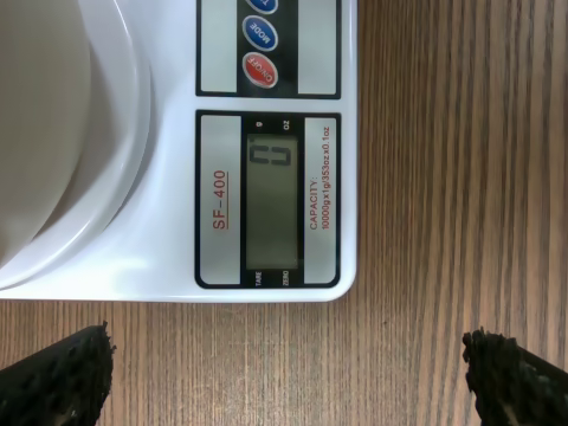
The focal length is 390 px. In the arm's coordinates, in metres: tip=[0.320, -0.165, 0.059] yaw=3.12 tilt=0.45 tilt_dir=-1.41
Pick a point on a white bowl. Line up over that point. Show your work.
White bowl: at (7, 163)
Spot straight below the gripper: (309, 299)
Error right in the image ≈ -0.059 m
Error up in the image ≈ 0.043 m
Image right, in the arm's axes = (cos(yaw), sin(yaw)) = (cos(3.12), sin(3.12)) = (-1.000, 0.022)
Image up, in the arm's axes = (-sin(yaw), cos(yaw)) = (-0.022, -1.000)
Move = error right * image right + error up * image up = -0.059 * (-1.000, 0.022) + 0.043 * (-0.022, -1.000) = (0.058, -0.044) m
Goal = tip + move = (0.320, -0.165) + (0.058, -0.044) = (0.378, -0.209) m
Distance to move = sqrt(0.058^2 + (-0.044)^2) = 0.073 m
Lined up already (within 0.02 m)? 0.073 >= 0.02, so no
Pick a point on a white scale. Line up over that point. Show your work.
White scale: at (205, 217)
Spot straight below the gripper: (309, 299)
Error right in the image ≈ -0.040 m
Error up in the image ≈ 0.031 m
Image right, in the arm's axes = (cos(yaw), sin(yaw)) = (cos(3.12), sin(3.12)) = (-1.000, 0.022)
Image up, in the arm's axes = (-sin(yaw), cos(yaw)) = (-0.022, -1.000)
Move = error right * image right + error up * image up = -0.040 * (-1.000, 0.022) + 0.031 * (-0.022, -1.000) = (0.039, -0.032) m
Goal = tip + move = (0.320, -0.165) + (0.039, -0.032) = (0.359, -0.197) m
Distance to move = sqrt(0.039^2 + (-0.032)^2) = 0.050 m
Lined up already (within 0.02 m)? 0.050 >= 0.02, so no
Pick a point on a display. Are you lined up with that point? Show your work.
Display: at (272, 148)
Spot straight below the gripper: (309, 299)
Error right in the image ≈ -0.015 m
Error up in the image ≈ 0.058 m
Image right, in the arm's axes = (cos(yaw), sin(yaw)) = (cos(3.12), sin(3.12)) = (-1.000, 0.022)
Image up, in the arm's axes = (-sin(yaw), cos(yaw)) = (-0.022, -1.000)
Move = error right * image right + error up * image up = -0.015 * (-1.000, 0.022) + 0.058 * (-0.022, -1.000) = (0.014, -0.058) m
Goal = tip + move = (0.320, -0.165) + (0.014, -0.058) = (0.334, -0.223) m
Distance to move = sqrt(0.014^2 + (-0.058)^2) = 0.060 m
Lined up (within 0.02 m)? 0.060 >= 0.02, so no
